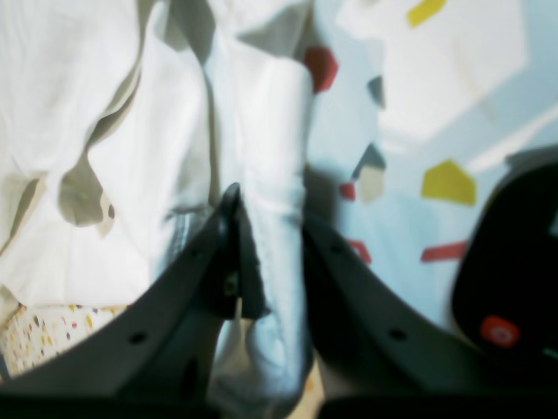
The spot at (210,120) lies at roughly 13 centimeters from the camera.
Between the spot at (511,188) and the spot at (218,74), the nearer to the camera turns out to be the spot at (511,188).
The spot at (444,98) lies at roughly 9 centimeters from the camera.
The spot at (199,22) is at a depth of 13 centimeters.
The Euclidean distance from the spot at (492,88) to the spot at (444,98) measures 1 centimeter.
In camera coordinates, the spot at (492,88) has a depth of 8 centimeters.
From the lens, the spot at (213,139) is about 13 centimeters away.
